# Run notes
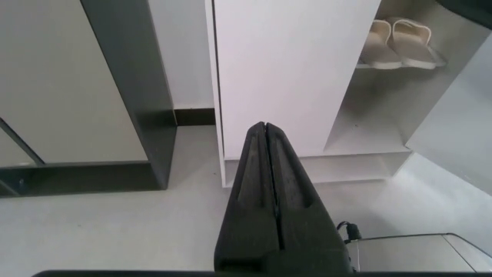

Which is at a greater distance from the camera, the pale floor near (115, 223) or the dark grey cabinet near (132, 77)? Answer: the pale floor
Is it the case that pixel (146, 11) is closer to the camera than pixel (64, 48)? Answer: no
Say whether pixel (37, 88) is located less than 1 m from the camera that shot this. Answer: yes
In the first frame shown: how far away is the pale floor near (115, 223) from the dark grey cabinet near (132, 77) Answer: about 0.440 m
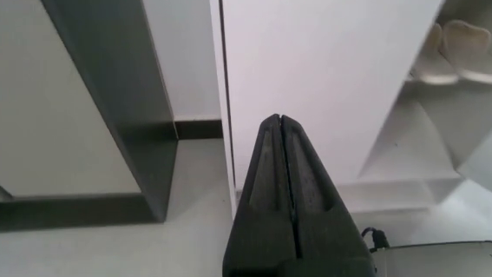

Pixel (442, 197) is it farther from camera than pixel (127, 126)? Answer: yes
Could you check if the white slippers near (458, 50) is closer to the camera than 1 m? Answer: yes
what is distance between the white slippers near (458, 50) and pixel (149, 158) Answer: about 0.688 m
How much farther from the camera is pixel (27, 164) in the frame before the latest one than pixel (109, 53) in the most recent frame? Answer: 0.191 m
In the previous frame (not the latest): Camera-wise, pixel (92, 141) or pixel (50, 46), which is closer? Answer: pixel (50, 46)
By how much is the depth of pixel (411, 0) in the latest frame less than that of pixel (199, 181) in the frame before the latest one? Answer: 0.490 m
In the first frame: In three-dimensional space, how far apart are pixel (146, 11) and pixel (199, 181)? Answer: about 0.514 m
